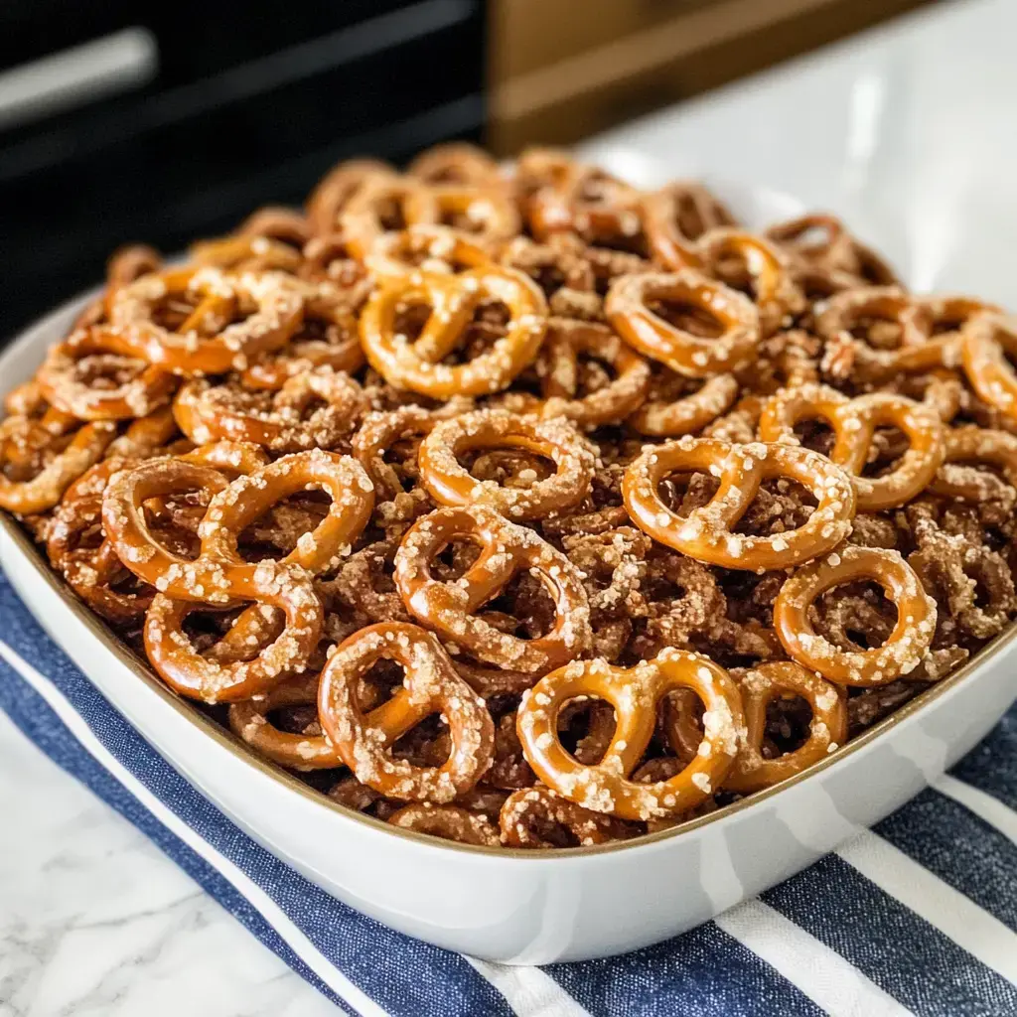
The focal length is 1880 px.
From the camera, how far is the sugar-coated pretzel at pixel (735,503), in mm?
379mm
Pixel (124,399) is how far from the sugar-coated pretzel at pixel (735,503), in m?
0.14m
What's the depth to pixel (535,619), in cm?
38cm
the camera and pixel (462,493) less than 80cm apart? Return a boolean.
True
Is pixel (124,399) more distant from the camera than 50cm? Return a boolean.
False
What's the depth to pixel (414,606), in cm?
37cm
